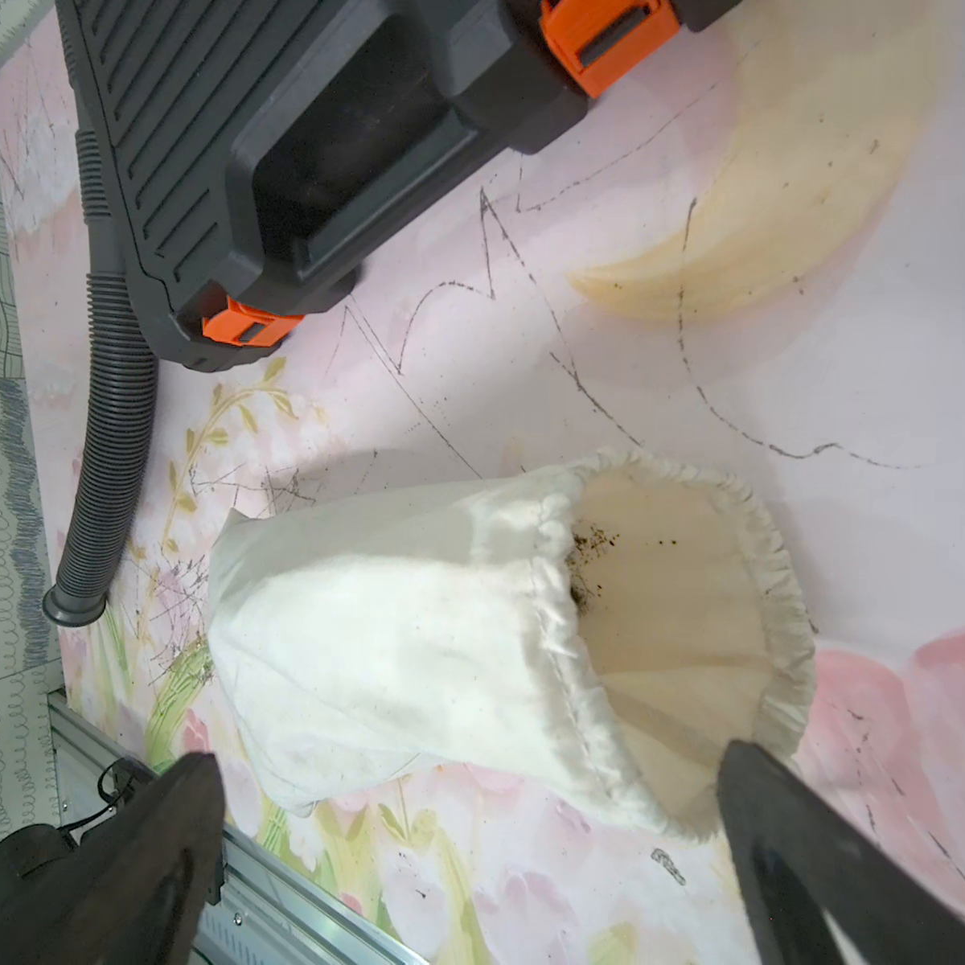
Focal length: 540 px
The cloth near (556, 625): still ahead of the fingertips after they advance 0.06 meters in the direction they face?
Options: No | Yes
No
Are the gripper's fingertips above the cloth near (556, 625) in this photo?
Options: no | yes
no
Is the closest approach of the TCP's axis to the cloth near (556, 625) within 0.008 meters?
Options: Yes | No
No
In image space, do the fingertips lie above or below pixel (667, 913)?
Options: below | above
above
